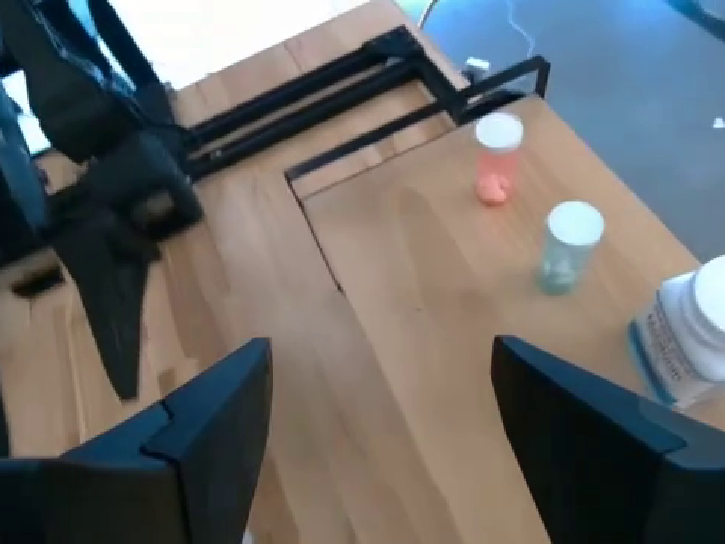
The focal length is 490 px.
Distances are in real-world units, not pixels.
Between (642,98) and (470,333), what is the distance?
1722mm

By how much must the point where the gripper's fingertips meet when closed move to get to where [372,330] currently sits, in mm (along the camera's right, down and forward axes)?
(-1, 17, 197)

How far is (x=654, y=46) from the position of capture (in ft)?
5.764

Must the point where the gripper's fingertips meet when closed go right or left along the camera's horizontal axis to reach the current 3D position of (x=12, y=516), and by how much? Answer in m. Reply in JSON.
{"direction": "left", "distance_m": 0.032}

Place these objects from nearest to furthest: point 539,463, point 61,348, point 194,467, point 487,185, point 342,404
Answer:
point 194,467 < point 539,463 < point 487,185 < point 342,404 < point 61,348

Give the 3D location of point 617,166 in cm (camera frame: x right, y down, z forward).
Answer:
(78.6, -32.5, 153.7)

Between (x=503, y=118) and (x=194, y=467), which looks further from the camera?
(x=503, y=118)

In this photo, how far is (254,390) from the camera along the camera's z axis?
0.286 ft

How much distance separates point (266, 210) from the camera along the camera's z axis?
55.5 centimetres

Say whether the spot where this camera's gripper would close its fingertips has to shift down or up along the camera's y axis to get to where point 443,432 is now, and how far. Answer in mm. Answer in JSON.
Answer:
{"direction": "down", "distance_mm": 70}

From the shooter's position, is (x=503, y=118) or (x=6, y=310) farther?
(x=6, y=310)

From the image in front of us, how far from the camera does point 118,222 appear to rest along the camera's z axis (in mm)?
225

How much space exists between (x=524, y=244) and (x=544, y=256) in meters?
0.044

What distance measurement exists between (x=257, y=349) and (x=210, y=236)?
0.483 metres

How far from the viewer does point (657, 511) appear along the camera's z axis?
60 millimetres

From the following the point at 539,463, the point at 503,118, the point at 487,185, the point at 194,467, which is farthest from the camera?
the point at 487,185

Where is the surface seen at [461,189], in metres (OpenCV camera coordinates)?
(0.069, -0.058, 0.348)

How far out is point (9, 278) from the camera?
216 mm

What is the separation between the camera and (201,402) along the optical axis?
0.072 meters

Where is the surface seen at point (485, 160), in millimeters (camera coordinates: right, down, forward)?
(74, -67, 299)

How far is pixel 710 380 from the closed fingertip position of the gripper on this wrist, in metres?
0.177

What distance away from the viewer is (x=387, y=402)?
432mm

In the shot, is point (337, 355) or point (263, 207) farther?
point (263, 207)

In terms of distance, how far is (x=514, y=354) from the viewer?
0.095m

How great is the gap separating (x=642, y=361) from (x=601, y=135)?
1565 mm

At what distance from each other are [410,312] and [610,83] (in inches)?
69.19

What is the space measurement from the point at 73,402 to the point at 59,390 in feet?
0.077
